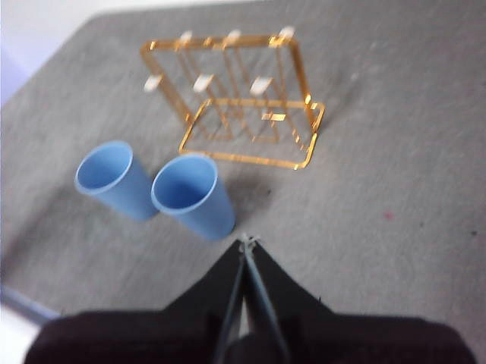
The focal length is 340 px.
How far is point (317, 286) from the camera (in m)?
0.394
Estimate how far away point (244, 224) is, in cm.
46.7
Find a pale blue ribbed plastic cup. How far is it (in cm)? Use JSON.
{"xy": [187, 189], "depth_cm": 46.0}
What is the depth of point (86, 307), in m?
0.462
